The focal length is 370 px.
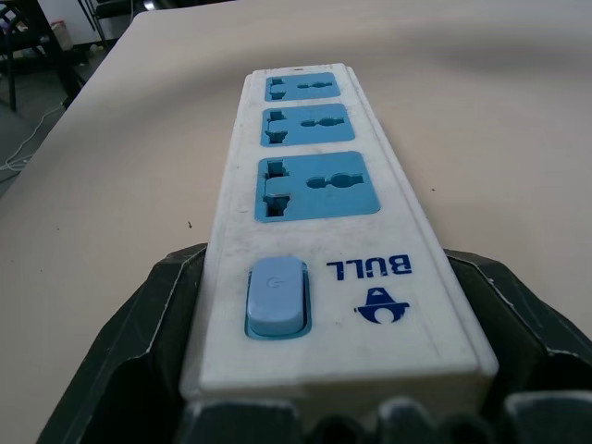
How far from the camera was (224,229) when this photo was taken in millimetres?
89

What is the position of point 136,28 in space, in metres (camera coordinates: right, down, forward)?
(-0.196, -0.245, 0.458)

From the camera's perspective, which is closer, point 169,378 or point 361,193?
point 169,378

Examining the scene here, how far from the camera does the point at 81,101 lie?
28.5 centimetres

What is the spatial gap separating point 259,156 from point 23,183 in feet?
0.513

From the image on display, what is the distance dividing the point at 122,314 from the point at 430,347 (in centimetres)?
5.4

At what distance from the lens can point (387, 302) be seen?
68mm

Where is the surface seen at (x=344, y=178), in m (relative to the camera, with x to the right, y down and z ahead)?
(0.015, -0.012, 0.106)

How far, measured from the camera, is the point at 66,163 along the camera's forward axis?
8.27 inches

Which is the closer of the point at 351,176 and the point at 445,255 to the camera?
the point at 445,255

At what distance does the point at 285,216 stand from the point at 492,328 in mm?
50

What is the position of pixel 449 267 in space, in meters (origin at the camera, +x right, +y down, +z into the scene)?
(0.032, 0.010, 0.074)

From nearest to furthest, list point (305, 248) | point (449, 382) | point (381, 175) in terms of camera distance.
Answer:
1. point (449, 382)
2. point (305, 248)
3. point (381, 175)

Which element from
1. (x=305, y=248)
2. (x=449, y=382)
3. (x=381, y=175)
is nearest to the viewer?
(x=449, y=382)

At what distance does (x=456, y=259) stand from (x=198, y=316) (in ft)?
0.182

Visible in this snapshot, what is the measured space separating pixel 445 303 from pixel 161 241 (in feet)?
0.380

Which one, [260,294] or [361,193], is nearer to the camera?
[260,294]

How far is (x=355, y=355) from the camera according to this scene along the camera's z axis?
6.2 cm

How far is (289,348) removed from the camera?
63 mm

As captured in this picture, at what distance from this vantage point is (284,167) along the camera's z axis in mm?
111

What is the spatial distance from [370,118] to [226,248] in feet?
0.264

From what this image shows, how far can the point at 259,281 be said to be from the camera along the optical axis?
7.1 centimetres

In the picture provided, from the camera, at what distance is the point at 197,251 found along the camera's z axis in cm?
8.6
